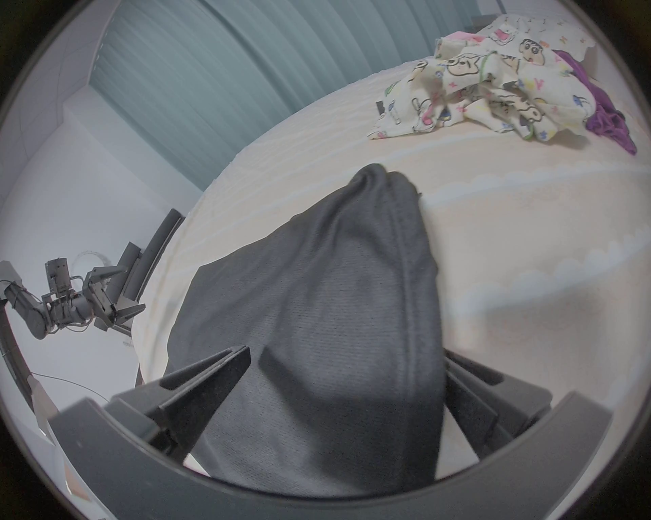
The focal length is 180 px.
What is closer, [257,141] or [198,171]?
[257,141]

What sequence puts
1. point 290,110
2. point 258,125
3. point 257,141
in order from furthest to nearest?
point 258,125 → point 290,110 → point 257,141

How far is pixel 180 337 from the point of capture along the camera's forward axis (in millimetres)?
215

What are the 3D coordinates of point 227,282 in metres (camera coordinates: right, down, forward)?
(-0.124, 0.028, 0.206)

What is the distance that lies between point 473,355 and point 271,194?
0.299 metres

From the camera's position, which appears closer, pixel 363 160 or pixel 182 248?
pixel 363 160

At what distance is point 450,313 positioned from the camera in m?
0.075

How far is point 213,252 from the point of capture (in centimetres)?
28.6

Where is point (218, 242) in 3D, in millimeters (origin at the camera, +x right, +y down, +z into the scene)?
(-195, -32, 293)

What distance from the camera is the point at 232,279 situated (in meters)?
0.202

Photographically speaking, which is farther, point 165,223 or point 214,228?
point 165,223

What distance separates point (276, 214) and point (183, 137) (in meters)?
2.240

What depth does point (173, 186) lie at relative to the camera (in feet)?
5.533

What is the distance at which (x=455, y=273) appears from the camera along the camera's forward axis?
8.3 centimetres

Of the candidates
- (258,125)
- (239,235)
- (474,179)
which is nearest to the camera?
(474,179)

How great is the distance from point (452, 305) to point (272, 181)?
324 mm

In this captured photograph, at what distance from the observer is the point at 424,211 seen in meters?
0.115

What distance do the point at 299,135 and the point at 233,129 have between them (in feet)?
4.867

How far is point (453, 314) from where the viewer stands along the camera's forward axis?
0.074 m

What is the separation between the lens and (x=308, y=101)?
1057mm

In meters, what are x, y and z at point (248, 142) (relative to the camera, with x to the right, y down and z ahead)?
(-0.743, -1.138, 1.423)

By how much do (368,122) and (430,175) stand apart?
7.87 inches

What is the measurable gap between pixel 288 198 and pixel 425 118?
0.193m
